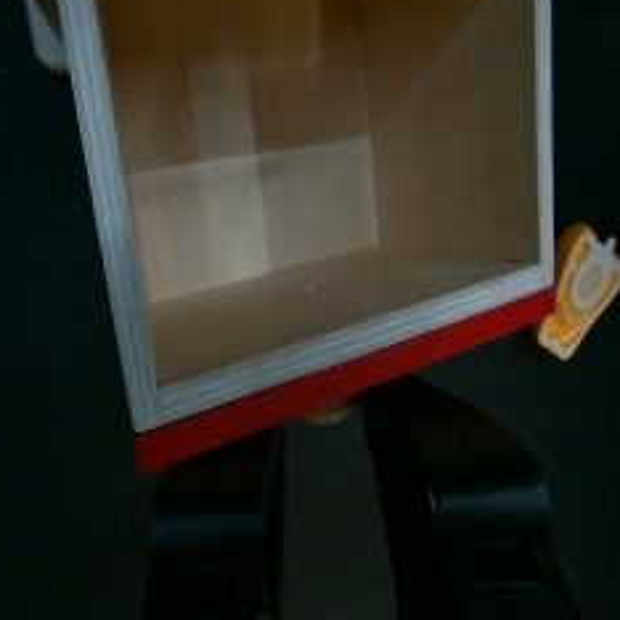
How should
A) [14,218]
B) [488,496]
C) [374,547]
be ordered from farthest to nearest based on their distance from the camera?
[374,547] → [14,218] → [488,496]

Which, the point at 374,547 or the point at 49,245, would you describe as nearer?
the point at 49,245

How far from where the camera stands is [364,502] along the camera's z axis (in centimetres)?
22.8

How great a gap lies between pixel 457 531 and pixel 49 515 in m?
0.176

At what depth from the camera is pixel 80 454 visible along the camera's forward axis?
0.176m

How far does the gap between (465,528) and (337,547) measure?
170mm

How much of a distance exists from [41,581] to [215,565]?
157 mm

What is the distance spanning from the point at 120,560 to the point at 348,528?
0.375 ft

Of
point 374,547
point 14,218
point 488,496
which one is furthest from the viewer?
point 374,547

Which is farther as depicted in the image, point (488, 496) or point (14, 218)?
point (14, 218)

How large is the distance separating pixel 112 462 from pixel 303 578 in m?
0.109

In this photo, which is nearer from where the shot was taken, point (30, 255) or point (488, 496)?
point (488, 496)

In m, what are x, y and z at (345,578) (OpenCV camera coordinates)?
(0.020, 0.113, 0.231)

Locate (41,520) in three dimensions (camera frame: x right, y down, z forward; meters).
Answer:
(-0.114, 0.067, 0.174)

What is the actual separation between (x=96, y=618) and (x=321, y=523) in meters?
0.111

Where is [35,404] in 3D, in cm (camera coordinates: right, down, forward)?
(-11.2, 2.9, 16.8)

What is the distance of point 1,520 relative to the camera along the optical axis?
16.9 centimetres

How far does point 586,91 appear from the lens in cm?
24.1

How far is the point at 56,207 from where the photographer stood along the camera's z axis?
160 millimetres

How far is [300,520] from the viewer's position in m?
0.216

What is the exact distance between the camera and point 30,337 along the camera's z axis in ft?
0.536

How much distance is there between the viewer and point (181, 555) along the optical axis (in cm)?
7.0

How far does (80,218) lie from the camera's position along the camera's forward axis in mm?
164
